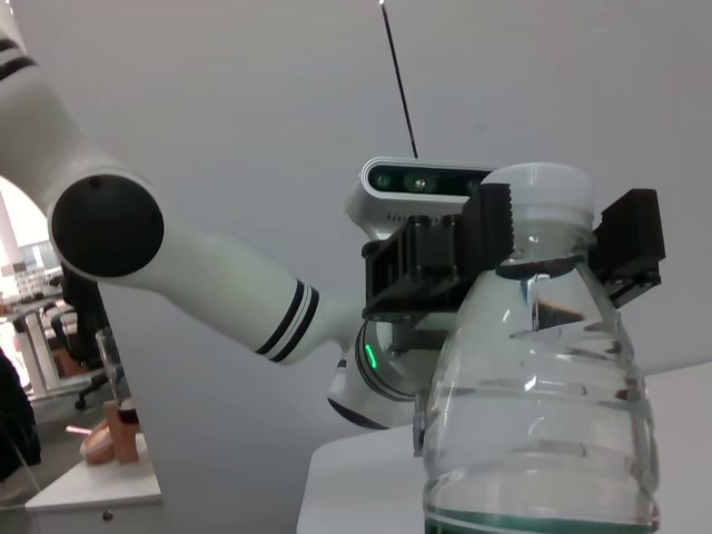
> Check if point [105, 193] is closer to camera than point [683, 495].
yep
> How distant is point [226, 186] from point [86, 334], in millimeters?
around 2559 mm
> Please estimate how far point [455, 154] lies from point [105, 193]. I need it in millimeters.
around 477 mm
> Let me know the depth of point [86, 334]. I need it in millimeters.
around 3058 mm
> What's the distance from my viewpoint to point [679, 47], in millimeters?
around 748 mm
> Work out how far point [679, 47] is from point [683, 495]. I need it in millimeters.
around 482 mm
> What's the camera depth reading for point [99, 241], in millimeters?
around 365 mm
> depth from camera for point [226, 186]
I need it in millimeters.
around 776 mm
